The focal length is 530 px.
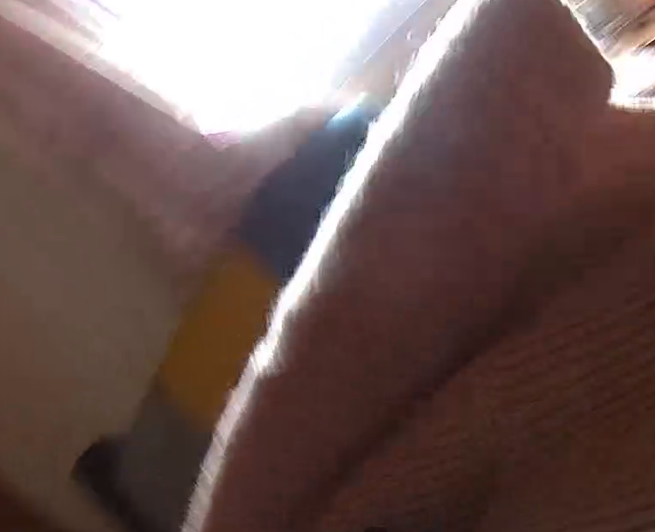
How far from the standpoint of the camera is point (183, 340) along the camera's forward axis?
1.09 meters

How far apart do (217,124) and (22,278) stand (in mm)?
709

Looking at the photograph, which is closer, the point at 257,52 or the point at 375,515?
the point at 375,515

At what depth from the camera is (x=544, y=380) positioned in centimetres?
8.5

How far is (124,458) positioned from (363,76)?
41.14 inches

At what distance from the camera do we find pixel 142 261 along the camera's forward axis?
1.18 metres

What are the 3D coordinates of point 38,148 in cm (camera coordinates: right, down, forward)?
(-68.4, -31.4, 111.0)

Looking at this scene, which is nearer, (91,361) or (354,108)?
(354,108)

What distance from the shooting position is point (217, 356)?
3.448 feet

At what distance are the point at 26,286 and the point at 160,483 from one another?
649 mm

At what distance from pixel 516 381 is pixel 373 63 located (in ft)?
3.82

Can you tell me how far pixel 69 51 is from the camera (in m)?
0.99

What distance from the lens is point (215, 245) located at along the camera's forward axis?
3.480ft

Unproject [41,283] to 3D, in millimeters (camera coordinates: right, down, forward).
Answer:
(-762, -1, 1279)

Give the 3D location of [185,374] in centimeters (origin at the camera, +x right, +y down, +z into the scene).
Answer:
(-30.4, 21.4, 108.8)

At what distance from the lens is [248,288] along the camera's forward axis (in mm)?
1021

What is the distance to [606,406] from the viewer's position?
7.7cm

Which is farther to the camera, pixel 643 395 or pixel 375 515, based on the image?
pixel 375 515

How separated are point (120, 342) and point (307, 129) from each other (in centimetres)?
69.8

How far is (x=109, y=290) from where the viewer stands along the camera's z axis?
1.24 metres

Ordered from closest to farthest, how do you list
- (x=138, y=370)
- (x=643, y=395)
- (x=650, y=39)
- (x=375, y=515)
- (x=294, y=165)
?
(x=643, y=395) → (x=375, y=515) → (x=650, y=39) → (x=294, y=165) → (x=138, y=370)

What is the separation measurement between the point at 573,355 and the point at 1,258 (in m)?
1.53

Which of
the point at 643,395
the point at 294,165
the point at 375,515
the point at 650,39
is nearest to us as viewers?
the point at 643,395
